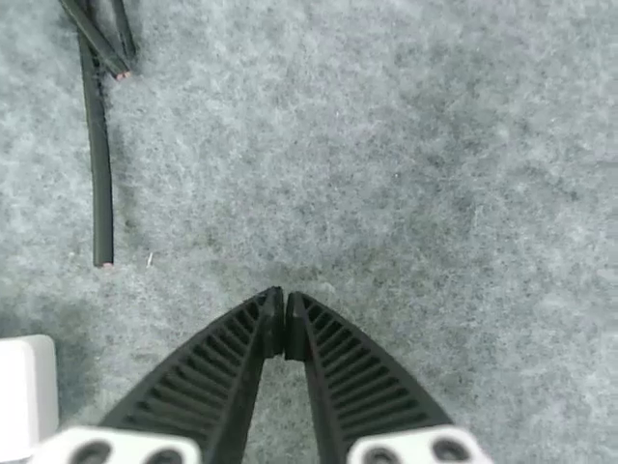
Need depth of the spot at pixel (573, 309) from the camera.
139 millimeters
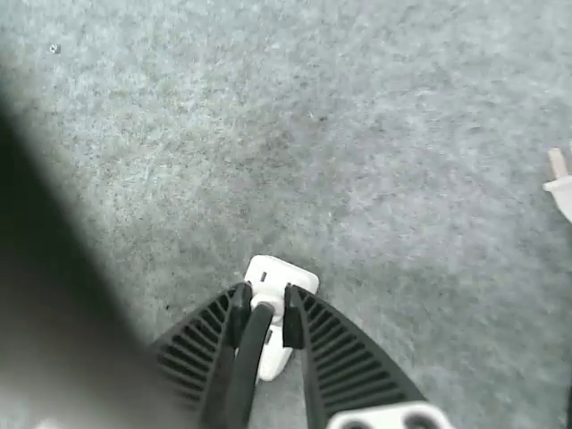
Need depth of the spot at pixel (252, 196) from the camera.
222 millimeters
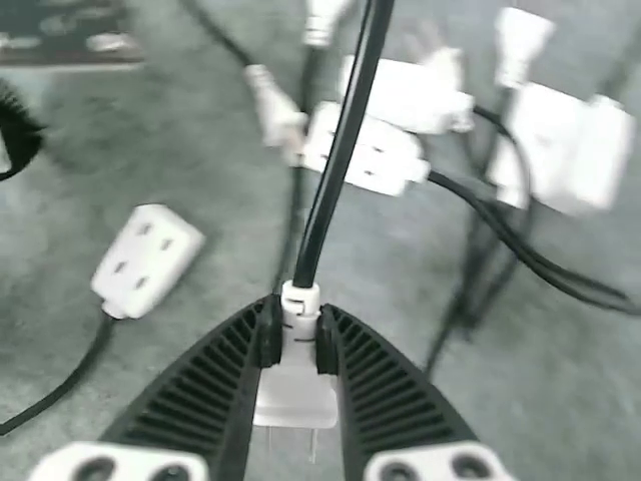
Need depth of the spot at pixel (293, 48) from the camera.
233 millimeters
